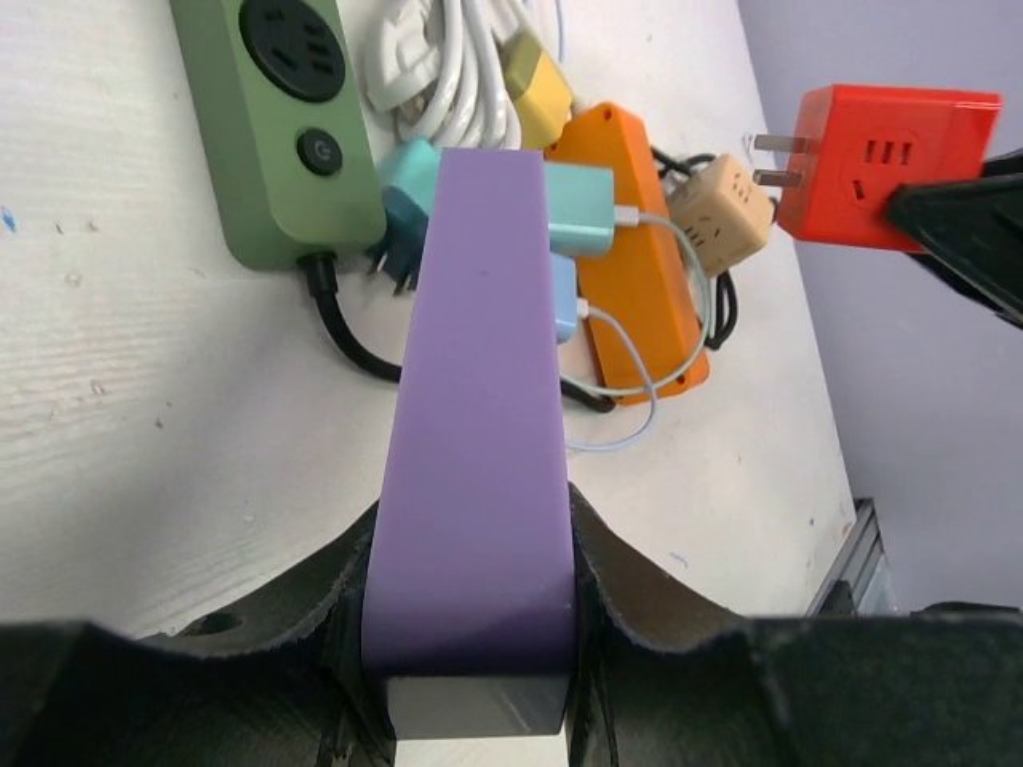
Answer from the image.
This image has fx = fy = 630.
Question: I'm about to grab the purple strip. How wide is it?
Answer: Approximately 3.1 centimeters

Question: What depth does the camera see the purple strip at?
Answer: Approximately 11.5 centimeters

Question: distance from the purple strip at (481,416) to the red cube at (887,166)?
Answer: Approximately 20.7 centimeters

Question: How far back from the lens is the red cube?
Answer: Approximately 23.2 centimeters

